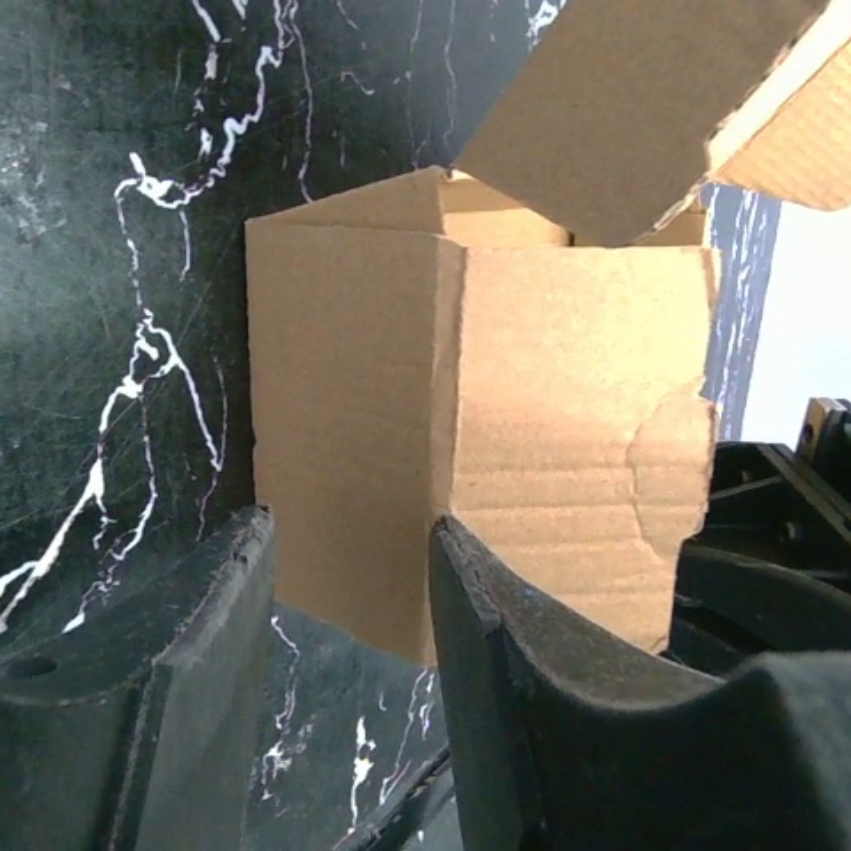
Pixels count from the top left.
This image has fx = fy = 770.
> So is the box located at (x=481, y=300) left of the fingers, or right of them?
Right.
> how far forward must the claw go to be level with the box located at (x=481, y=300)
2.4 cm.
